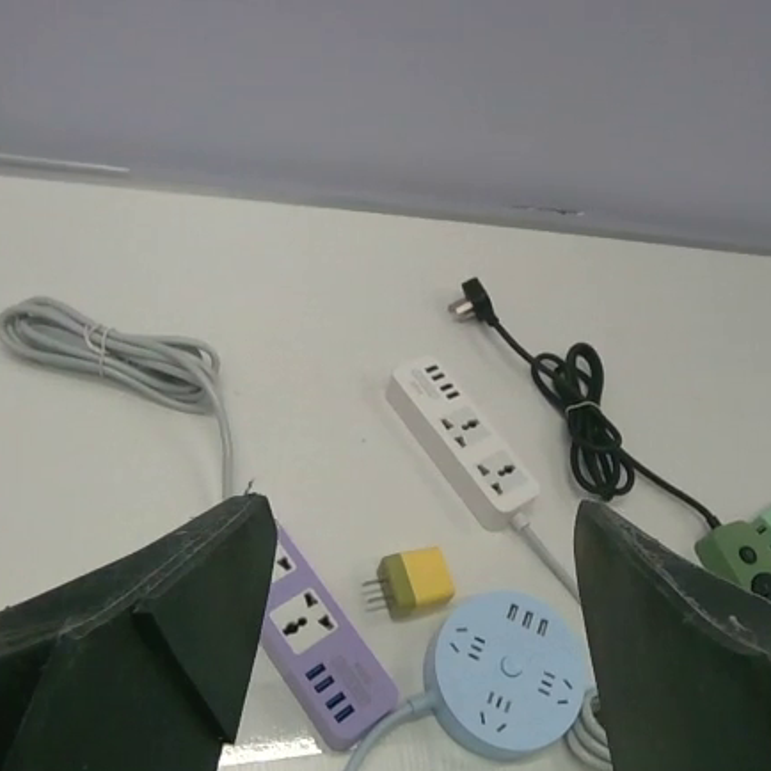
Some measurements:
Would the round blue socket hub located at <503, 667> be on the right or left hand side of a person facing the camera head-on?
Left
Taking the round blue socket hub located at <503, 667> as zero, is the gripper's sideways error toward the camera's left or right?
Left
